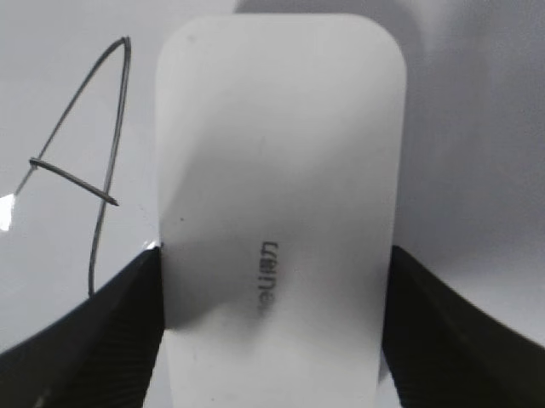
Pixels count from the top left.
From where the camera sits, does the spot at pixel (65, 323) lie nearer than the spot at pixel (296, 152)? Format: JSON
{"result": true}
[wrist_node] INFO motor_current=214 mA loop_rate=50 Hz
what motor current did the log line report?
214 mA
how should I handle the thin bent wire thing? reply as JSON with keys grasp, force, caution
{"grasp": "pinch one strand with the fingertips", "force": "low", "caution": "it is thin and may bend or snag"}
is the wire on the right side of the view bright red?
No, the wire is dark grey and it's on the left side of the view.
Camera-to-spot at (277, 195) range? I need it in cm. Format: JSON
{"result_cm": 10.4}
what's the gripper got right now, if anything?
It appears to have a white, rounded-corner object between its two dark fingers.
Tell me the distance from the viewpoint to the spot at pixel (161, 127). I need it in cm. Format: JSON
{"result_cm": 10.5}
